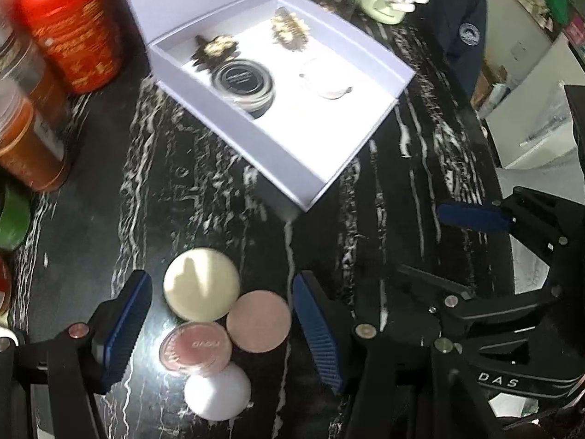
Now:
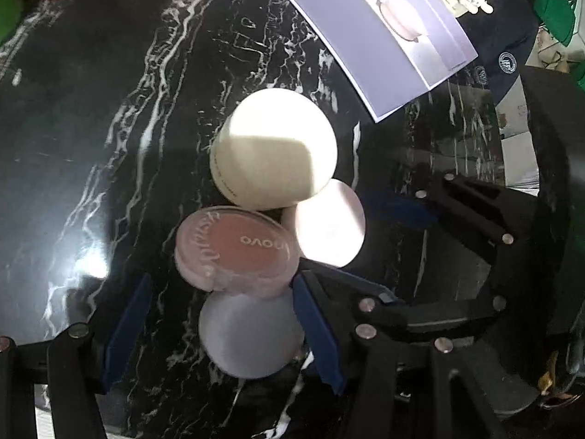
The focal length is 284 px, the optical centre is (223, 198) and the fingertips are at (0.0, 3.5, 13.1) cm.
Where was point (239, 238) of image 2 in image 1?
[192, 344]
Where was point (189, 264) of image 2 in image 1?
[166, 366]
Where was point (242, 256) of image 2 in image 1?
[194, 355]
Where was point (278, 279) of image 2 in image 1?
[215, 364]
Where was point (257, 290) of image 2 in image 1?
[208, 371]
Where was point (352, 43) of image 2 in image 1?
[263, 157]
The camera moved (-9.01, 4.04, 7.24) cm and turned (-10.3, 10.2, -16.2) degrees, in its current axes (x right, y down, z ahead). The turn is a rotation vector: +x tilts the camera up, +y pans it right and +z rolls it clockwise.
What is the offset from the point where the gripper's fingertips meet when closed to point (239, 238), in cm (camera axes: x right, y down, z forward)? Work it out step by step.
In image 1: (192, 344)
Lens distortion: too large to triangulate
Estimated depth ≈ 12.6 cm
Right of the camera = (x − centre x) × depth / focal length = (239 − 223) × 12.6 / 284 = 0.7 cm
Down from the camera = (y − centre y) × depth / focal length = (238 − 198) × 12.6 / 284 = 1.8 cm
From the fingertips = (right, down, depth) − fingertips = (0.7, 1.8, 12.6) − (0.0, 3.5, 13.1) = (0.7, -1.7, -0.5) cm
Between the fingers? maybe
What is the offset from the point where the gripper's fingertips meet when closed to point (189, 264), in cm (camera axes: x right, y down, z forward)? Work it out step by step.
In image 1: (166, 366)
Lens distortion: too large to triangulate
Estimated depth ≈ 11.4 cm
Right of the camera = (x − centre x) × depth / focal length = (189 − 223) × 11.4 / 284 = -1.4 cm
Down from the camera = (y − centre y) × depth / focal length = (264 − 198) × 11.4 / 284 = 2.6 cm
From the fingertips = (right, down, depth) − fingertips = (-1.4, 2.6, 11.4) − (0.0, 3.5, 13.1) = (-1.4, -0.9, -1.7) cm
Between the fingers? maybe
